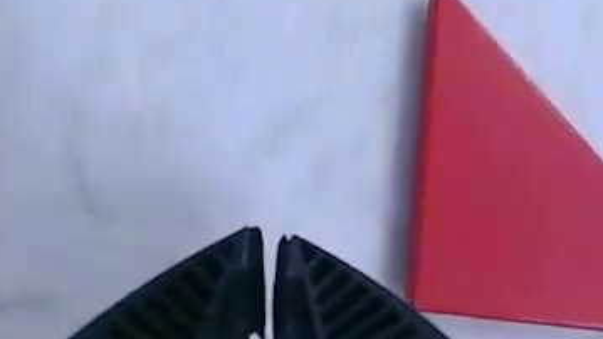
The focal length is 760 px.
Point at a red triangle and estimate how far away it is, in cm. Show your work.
Pixel: (529, 234)
Edges: (432, 311), (600, 161)
Size in pixels = sqrt((600 - 432)**2 + (311 - 161)**2) = 225 px
Physical size ~ 4.6 cm
Depth = focal length * physical size / size in pixels = 760 * 4.6 / 225 = 15.5 cm
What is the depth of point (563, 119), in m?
0.157
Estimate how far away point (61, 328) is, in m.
0.161
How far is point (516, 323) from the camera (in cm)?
15.6
